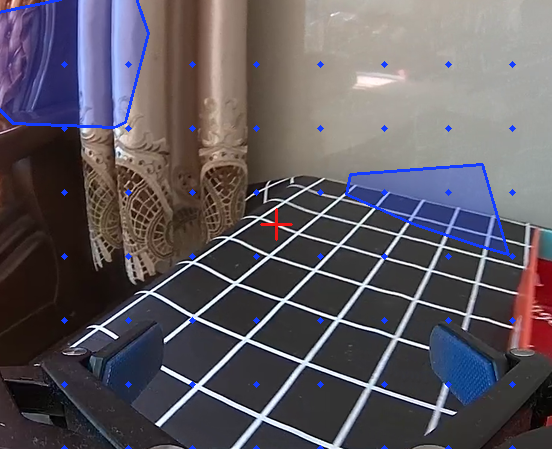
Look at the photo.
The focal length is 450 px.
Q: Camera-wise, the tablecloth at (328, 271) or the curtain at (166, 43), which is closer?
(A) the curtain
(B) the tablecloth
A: (B)
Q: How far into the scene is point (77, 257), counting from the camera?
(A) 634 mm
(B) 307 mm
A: (A)
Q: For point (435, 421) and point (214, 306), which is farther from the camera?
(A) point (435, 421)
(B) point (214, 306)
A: (B)
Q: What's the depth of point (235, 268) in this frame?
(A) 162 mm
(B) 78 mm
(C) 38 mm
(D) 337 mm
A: (D)
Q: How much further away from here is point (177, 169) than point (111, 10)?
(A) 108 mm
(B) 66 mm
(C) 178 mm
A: (A)
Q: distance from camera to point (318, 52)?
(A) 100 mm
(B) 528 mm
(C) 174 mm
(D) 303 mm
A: (B)
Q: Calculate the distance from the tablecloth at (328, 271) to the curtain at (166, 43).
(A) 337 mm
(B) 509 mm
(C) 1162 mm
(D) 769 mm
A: (A)
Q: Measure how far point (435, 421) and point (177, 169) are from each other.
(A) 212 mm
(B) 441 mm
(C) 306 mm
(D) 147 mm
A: (B)
